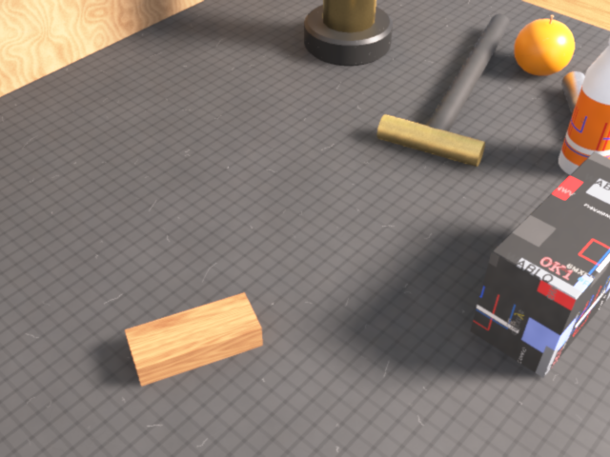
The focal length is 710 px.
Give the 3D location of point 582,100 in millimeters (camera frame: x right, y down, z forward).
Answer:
(266, -123, 690)

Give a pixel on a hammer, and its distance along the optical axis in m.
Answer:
[450,108], 0.782 m

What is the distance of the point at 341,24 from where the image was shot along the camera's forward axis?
2.863ft

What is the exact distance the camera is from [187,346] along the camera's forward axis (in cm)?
55.4

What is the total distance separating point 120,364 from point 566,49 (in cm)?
61.1

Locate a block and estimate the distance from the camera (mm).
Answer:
[193, 338], 559 mm

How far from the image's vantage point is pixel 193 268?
64.3 cm

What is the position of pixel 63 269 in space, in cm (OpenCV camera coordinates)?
(-21.8, 3.7, 64.1)

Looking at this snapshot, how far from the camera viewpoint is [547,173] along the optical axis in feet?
2.431

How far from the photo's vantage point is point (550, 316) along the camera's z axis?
52.0cm

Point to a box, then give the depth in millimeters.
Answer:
[566,261], 520 millimeters

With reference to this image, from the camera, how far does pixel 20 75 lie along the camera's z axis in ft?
2.777

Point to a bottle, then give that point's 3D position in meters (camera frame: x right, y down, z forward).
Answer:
[605,99], at (0.280, -0.120, 0.669)

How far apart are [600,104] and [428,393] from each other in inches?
12.93

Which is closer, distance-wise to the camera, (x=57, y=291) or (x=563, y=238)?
(x=563, y=238)

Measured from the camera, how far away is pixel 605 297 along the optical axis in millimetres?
606

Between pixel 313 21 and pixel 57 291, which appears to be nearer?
pixel 57 291

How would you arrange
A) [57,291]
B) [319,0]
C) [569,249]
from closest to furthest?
[569,249] → [57,291] → [319,0]

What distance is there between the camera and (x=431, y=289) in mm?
627

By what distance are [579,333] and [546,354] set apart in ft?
0.209

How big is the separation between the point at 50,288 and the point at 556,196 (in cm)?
43.3
